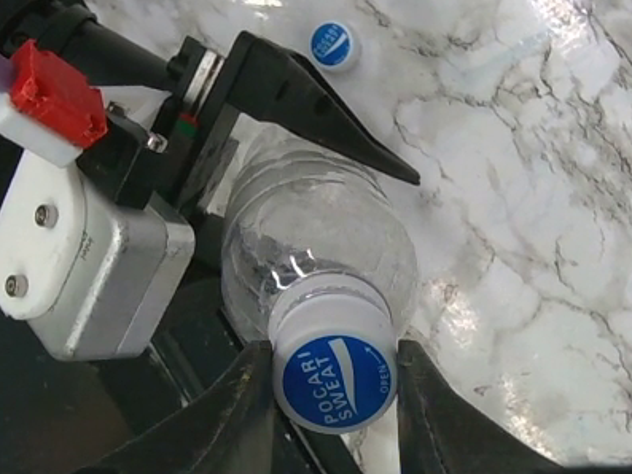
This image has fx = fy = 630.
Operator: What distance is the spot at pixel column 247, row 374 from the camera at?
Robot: approximately 4.6 in
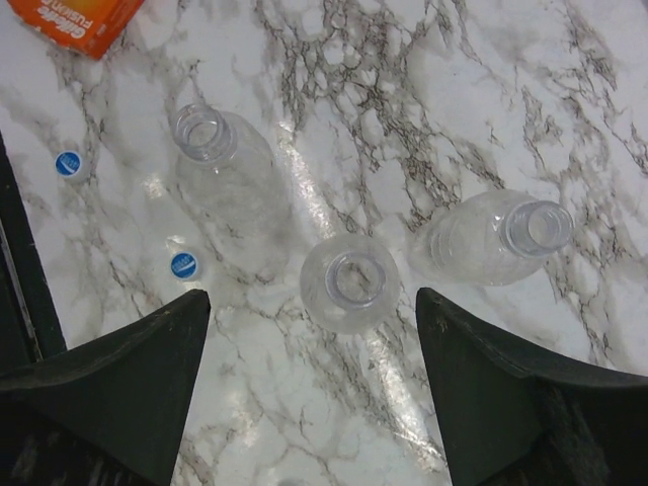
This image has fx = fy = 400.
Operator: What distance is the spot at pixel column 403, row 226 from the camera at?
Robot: approximately 16.0 in
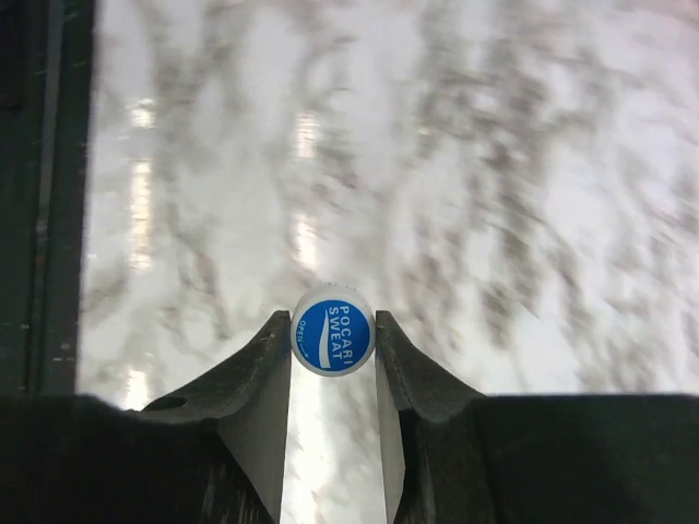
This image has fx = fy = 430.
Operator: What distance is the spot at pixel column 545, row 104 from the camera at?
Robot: approximately 18.2 in
